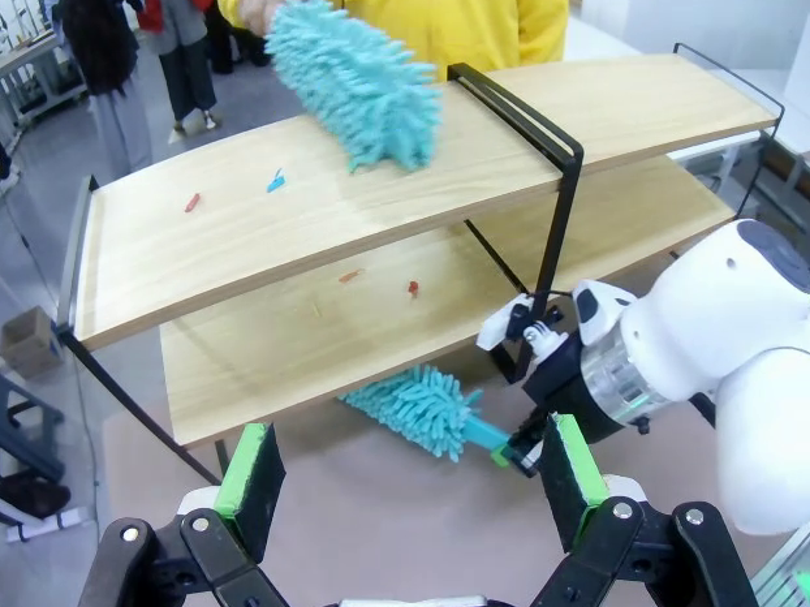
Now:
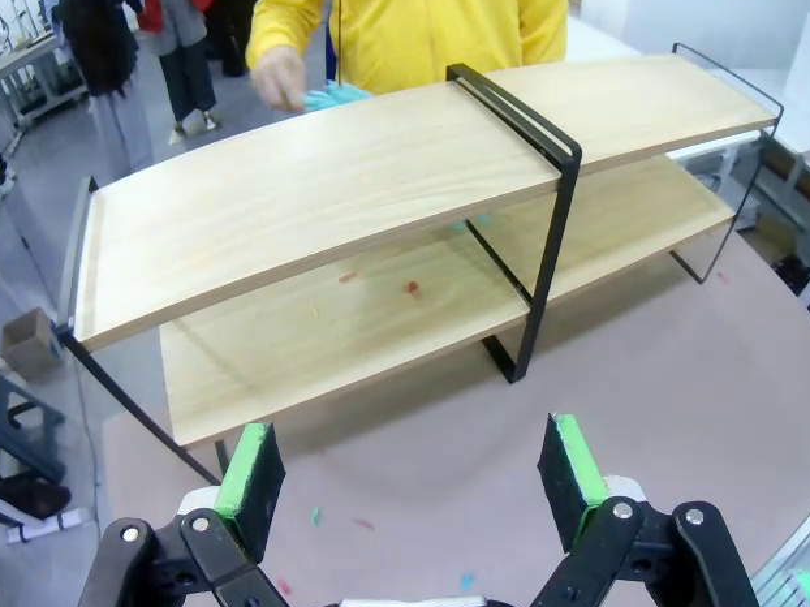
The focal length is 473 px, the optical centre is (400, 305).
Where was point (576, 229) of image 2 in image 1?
[577, 229]
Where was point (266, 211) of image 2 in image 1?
[267, 210]
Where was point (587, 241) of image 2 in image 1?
[589, 241]
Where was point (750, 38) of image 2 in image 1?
[751, 39]
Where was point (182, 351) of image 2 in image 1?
[183, 350]
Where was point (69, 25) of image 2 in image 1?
[69, 24]
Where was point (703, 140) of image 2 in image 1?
[705, 140]
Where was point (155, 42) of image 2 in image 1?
[155, 41]
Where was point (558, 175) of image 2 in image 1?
[559, 174]
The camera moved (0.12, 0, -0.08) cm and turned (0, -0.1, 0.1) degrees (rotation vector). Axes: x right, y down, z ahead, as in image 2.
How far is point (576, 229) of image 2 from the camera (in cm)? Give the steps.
Match in image 1: (577, 229)
Lens distortion: too large to triangulate
Depth: about 57.6 cm
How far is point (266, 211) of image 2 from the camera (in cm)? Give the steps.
Match in image 1: (267, 210)
Lens distortion: small
With the camera's turn undone = (267, 210) rotated by (0, 0.1, -0.1) degrees = (268, 210)
Parallax in x = 268 - 266 = 2 px, too small to triangulate
Depth: about 35.2 cm
